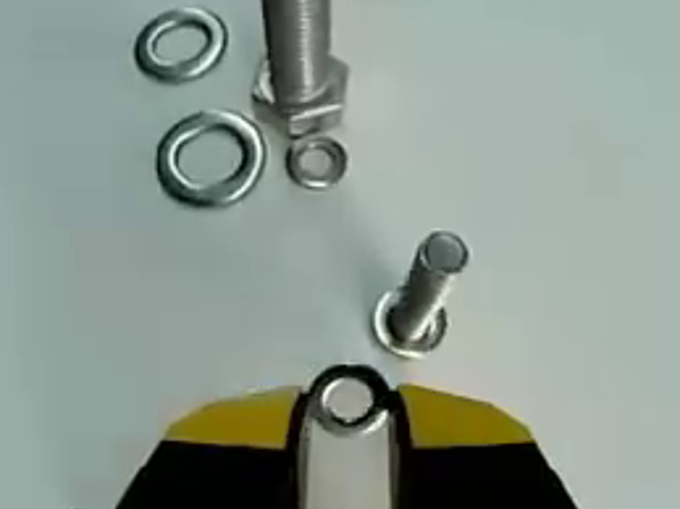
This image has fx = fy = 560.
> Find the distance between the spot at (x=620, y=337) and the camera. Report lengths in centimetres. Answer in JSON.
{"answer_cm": 15.6}
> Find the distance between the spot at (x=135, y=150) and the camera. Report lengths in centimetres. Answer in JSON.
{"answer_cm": 17.8}
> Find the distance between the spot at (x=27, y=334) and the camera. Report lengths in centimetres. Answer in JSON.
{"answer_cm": 15.4}
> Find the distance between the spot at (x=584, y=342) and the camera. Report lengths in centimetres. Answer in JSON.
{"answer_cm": 15.6}
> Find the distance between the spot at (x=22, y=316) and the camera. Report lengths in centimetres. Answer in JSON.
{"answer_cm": 15.6}
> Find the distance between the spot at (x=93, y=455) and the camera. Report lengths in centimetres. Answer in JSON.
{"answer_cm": 14.2}
